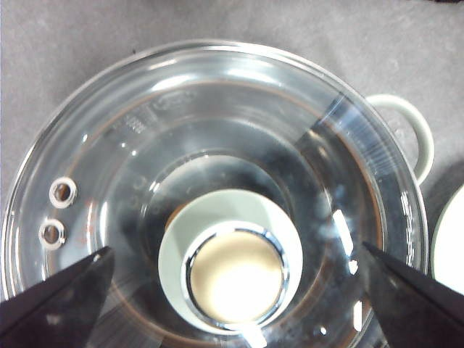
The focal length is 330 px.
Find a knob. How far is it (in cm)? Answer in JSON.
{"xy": [233, 267], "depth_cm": 13.5}
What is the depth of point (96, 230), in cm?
23.5
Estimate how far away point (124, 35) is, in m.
0.327
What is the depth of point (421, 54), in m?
0.352
